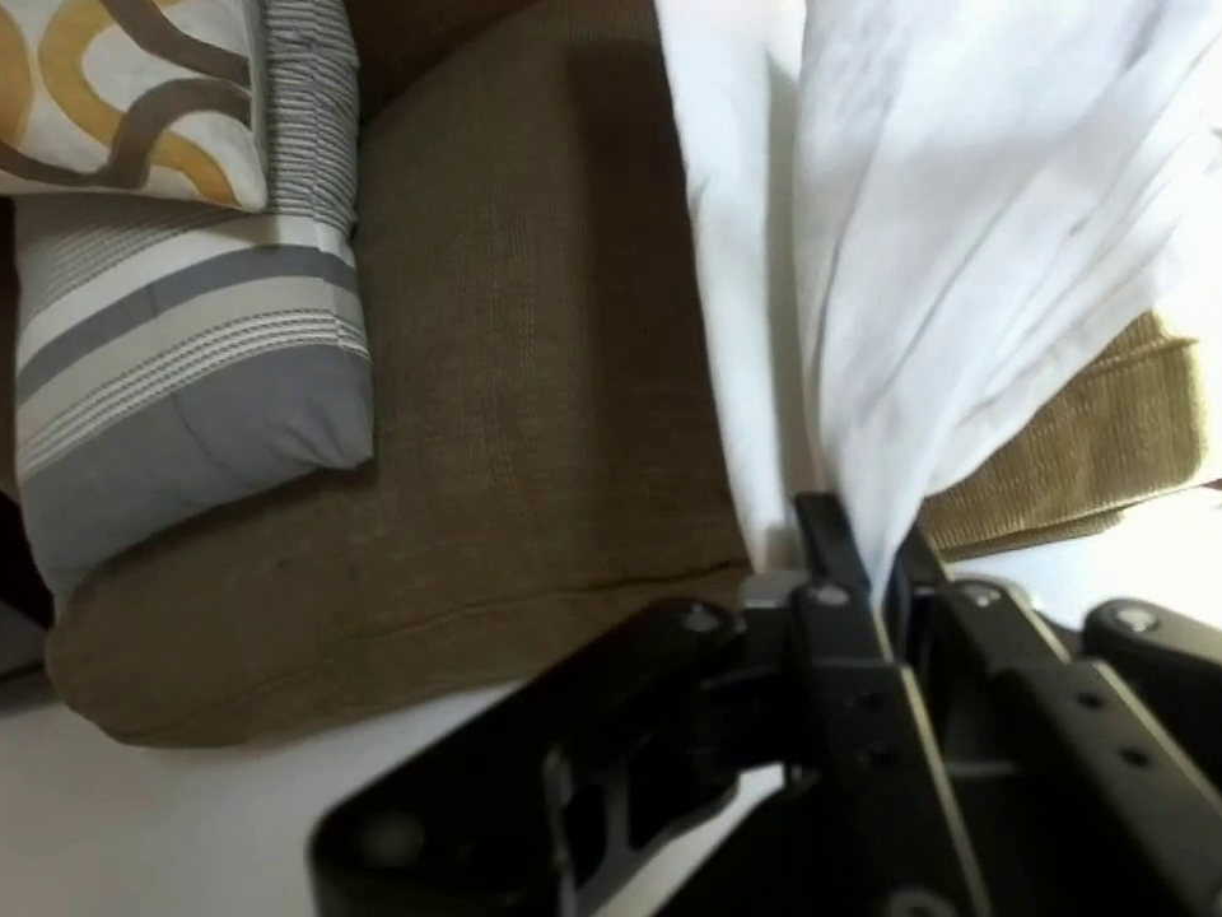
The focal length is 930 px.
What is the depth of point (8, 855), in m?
0.937
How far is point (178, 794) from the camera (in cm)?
87.8
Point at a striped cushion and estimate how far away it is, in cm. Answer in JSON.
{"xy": [191, 383], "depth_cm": 57.2}
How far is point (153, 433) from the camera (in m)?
0.585
